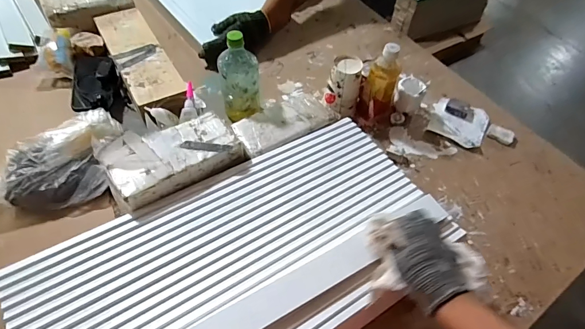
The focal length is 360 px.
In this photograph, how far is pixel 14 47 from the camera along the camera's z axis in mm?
873

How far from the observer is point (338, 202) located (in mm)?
686

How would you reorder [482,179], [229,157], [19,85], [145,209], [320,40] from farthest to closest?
1. [320,40]
2. [19,85]
3. [482,179]
4. [229,157]
5. [145,209]

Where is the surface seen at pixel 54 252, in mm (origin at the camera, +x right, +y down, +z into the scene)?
(-362, 134, 551)

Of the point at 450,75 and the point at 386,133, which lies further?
the point at 450,75

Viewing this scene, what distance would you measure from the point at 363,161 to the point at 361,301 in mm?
285

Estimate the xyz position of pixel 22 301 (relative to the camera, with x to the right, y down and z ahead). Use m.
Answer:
(-0.374, 0.190, 0.502)

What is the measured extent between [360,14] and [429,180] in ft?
2.03

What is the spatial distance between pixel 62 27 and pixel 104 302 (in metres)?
0.70

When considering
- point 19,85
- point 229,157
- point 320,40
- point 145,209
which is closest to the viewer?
point 145,209

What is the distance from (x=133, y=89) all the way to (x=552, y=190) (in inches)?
35.87

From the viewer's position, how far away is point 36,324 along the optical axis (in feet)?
1.63

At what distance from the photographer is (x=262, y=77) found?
0.93m

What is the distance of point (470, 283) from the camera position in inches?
20.50

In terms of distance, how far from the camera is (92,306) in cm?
53.8

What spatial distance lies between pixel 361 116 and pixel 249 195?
1.162 ft

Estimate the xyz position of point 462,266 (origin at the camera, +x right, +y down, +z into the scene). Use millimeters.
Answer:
(255, 154, 544)

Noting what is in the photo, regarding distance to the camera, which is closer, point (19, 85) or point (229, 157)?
point (229, 157)

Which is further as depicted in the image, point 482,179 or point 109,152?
point 482,179

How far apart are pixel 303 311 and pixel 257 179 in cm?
24.9

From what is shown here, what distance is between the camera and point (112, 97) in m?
0.80

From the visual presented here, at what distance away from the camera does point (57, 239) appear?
63.6 centimetres

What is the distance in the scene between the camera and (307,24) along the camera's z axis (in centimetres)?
107.2
